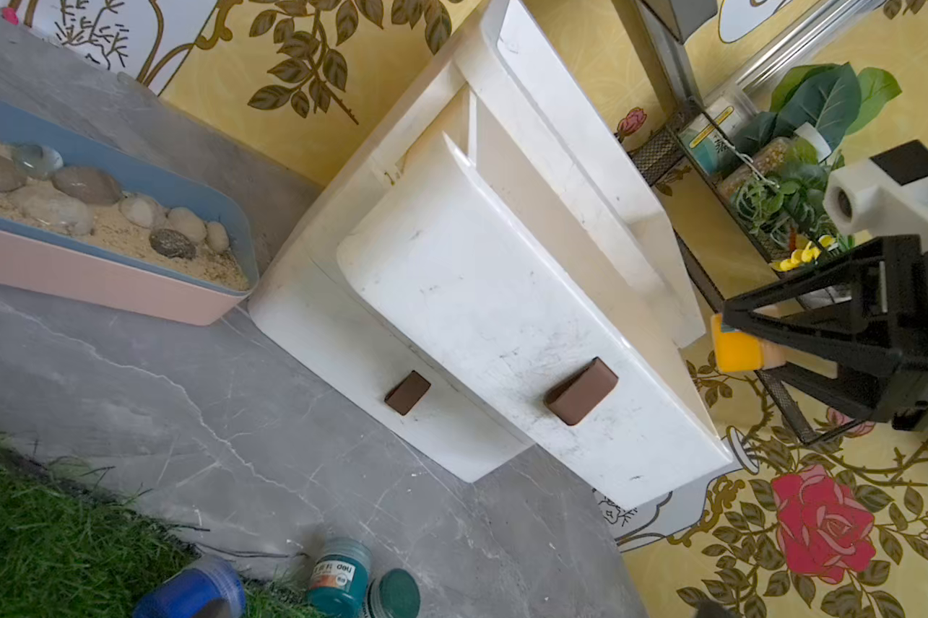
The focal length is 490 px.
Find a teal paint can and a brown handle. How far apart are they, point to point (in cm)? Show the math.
Teal paint can: pixel (339, 580), depth ≈ 27.9 cm
Brown handle: pixel (579, 394), depth ≈ 25.5 cm
Offset across the image ≈ 16.7 cm
Depth offset = 27.9 - 25.5 = 2.4 cm
Straight-line distance = sqrt(offset across the image^2 + depth offset^2) = sqrt(16.7^2 + 2.4^2) = 16.9 cm
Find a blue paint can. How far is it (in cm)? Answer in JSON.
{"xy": [209, 580], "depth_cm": 21.8}
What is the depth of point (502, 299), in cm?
22.9
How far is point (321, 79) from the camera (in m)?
0.51
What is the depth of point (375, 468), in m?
0.40
